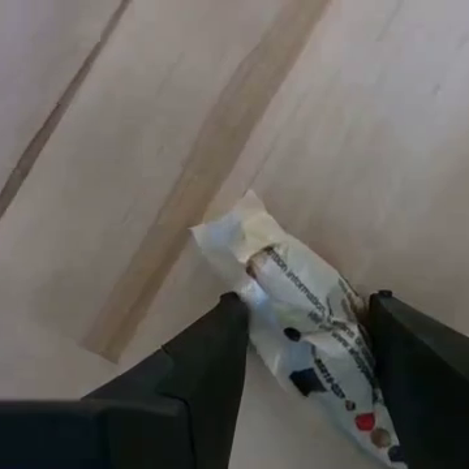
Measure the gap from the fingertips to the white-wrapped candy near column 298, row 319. 0.6 inches
